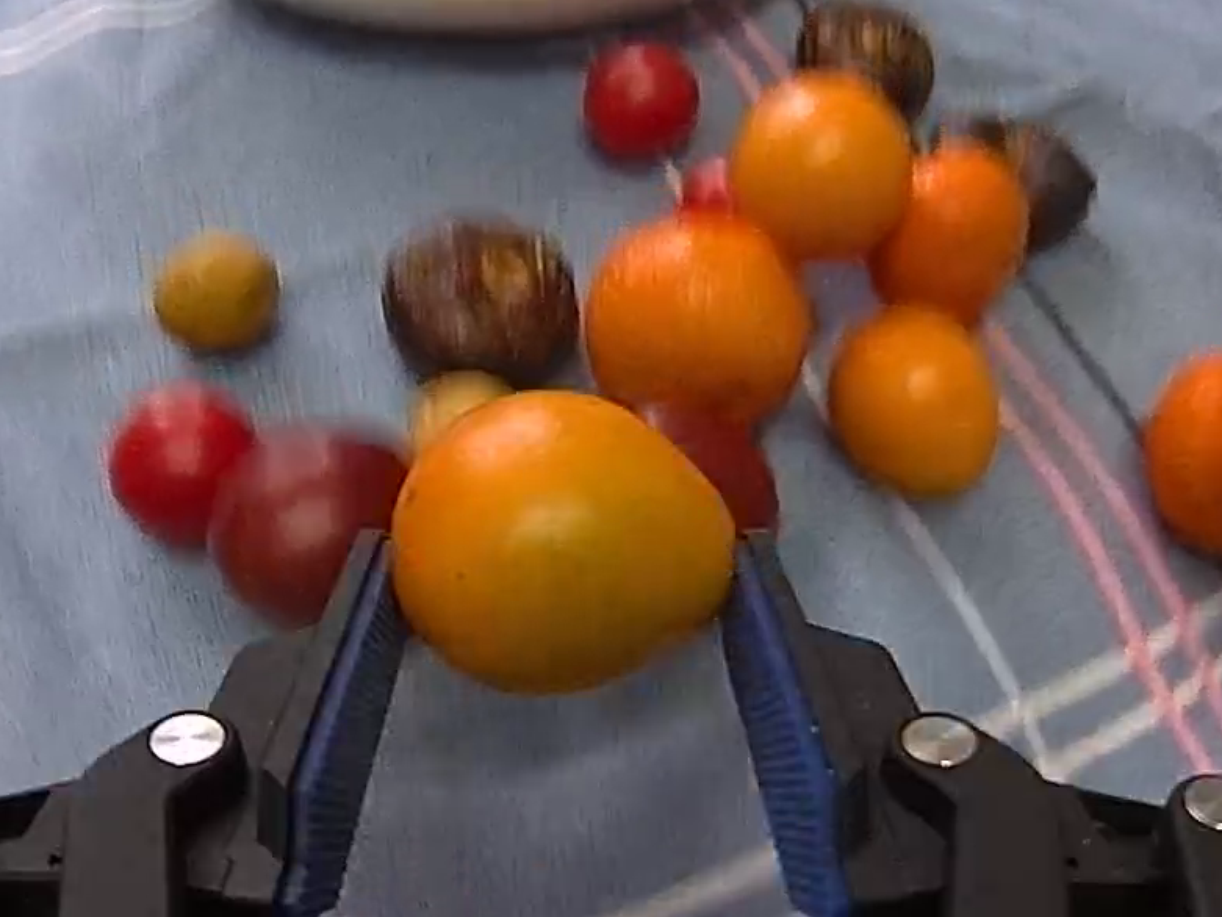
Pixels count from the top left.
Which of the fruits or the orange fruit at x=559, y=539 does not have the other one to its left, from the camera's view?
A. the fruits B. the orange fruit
B. the orange fruit
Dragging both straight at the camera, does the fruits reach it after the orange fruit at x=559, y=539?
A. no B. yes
B. yes
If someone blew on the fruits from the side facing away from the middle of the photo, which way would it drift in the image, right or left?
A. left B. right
A. left
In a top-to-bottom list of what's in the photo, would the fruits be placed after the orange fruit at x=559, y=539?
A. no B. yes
A. no
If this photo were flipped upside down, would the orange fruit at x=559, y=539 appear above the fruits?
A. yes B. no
A. yes
